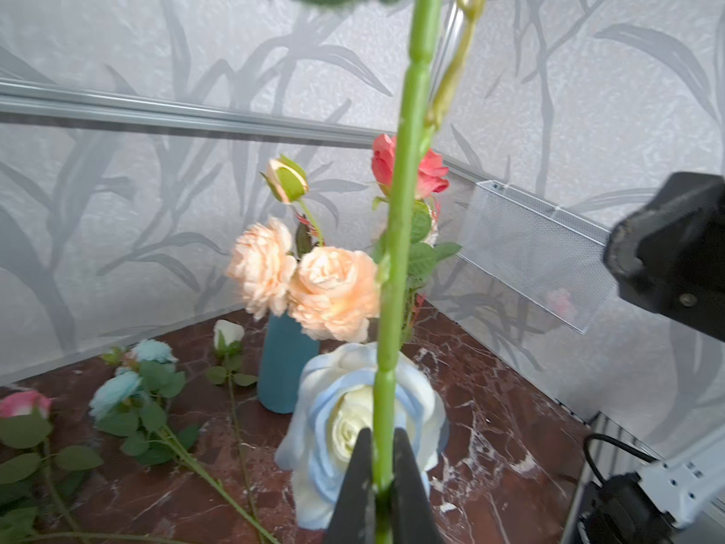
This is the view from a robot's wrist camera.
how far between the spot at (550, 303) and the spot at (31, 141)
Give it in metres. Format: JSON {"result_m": 0.901}
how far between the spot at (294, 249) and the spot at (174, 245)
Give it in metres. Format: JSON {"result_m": 0.435}
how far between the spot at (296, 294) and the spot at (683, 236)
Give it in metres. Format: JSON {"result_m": 0.228}
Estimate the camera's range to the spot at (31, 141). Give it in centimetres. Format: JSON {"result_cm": 42.4}
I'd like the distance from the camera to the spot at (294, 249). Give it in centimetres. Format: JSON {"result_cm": 29.0}
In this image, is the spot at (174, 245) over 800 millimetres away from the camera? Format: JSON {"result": false}
